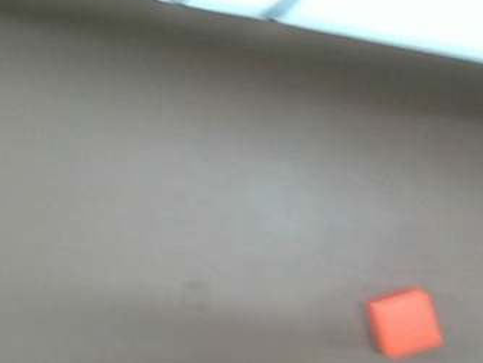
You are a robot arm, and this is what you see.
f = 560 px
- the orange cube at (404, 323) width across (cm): 6.0
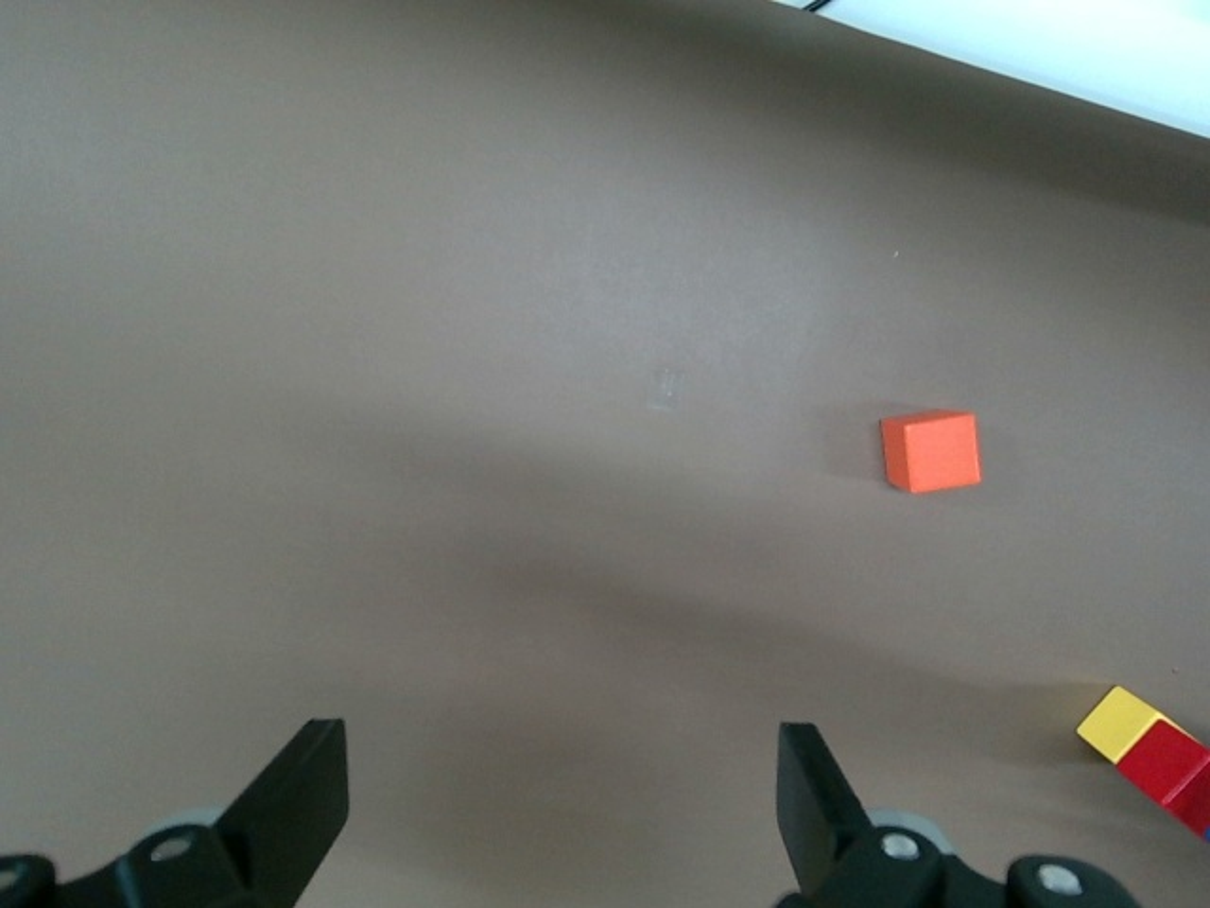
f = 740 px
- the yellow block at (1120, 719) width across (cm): 4.9
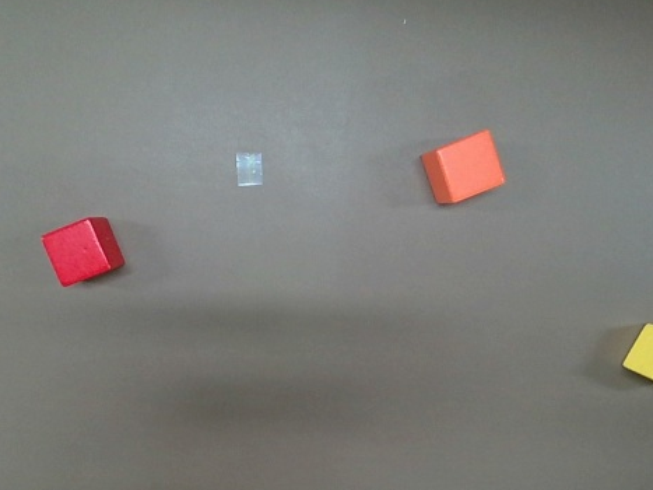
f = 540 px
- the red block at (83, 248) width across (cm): 6.0
